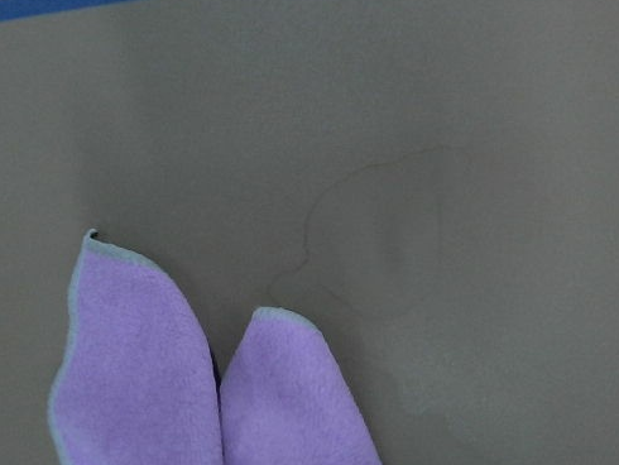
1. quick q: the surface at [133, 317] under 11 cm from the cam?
no
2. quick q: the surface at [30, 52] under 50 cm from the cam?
yes
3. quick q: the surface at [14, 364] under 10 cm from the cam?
no
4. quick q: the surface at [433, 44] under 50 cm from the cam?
yes
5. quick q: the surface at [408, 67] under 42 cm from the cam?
yes
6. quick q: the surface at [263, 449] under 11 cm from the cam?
no
